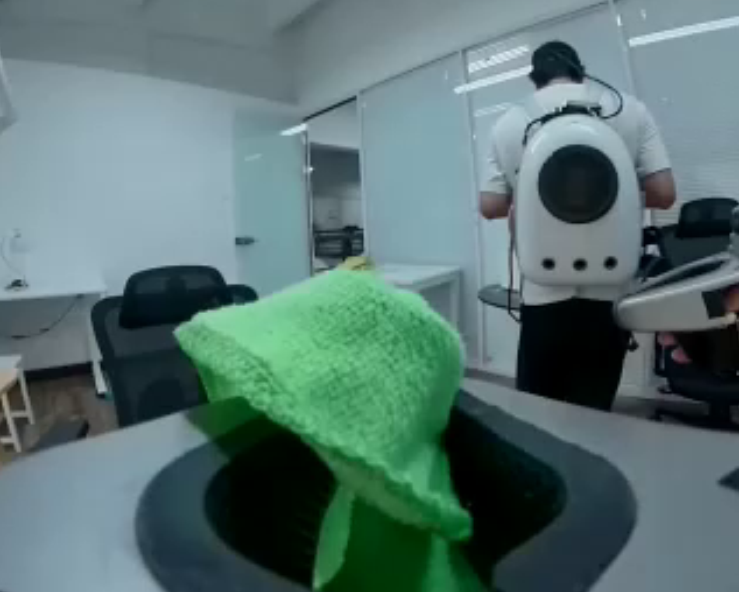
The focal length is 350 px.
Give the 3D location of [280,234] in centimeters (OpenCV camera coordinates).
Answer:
(-91.2, -61.4, 350.4)

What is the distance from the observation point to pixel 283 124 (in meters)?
3.321

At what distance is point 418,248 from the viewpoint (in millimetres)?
2728

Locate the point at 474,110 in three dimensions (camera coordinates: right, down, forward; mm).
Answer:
(730, -1256, 2120)

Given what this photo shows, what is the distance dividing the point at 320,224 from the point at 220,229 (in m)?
1.159

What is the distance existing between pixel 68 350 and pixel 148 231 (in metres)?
1.127

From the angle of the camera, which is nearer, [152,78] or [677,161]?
[677,161]

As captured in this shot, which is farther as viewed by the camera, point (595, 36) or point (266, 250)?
point (266, 250)

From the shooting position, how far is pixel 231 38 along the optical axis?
2770mm

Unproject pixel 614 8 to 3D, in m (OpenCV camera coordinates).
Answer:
(1.435, -1.582, 1.315)

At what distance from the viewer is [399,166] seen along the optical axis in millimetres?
2685

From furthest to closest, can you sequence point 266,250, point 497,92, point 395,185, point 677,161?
point 266,250 → point 395,185 → point 497,92 → point 677,161

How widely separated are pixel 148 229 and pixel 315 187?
1815mm

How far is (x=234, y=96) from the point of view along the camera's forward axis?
2.911m

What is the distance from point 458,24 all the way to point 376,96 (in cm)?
93.6

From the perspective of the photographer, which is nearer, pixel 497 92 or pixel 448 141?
pixel 497 92

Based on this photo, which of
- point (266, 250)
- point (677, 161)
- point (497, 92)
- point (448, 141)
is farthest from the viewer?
point (266, 250)

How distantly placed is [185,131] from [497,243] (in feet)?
9.042

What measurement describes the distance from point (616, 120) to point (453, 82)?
175.7 centimetres

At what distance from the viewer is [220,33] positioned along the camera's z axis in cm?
267.5

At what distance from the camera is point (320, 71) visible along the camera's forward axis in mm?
3033

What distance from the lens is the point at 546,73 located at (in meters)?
0.927

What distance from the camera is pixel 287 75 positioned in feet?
10.687
